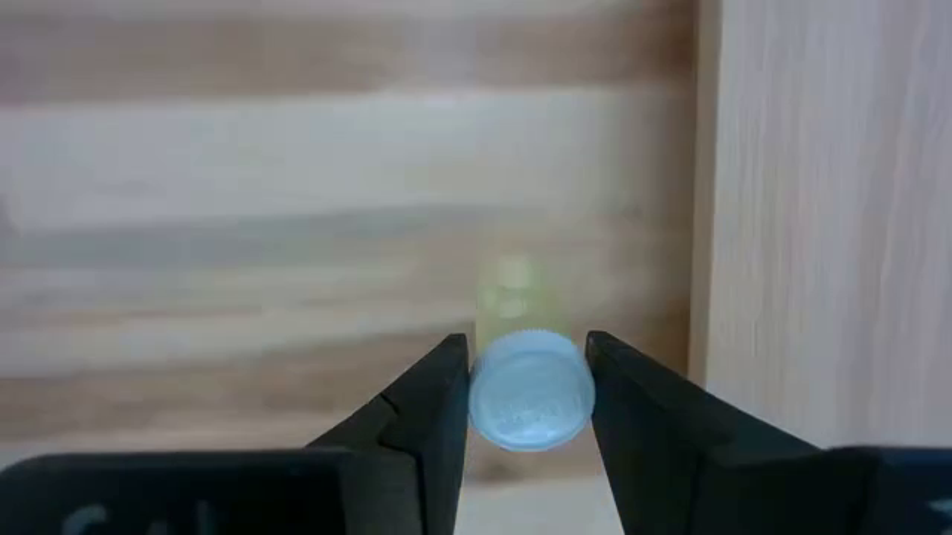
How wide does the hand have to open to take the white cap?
~1.0 inches
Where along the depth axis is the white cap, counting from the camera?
~3.7 inches
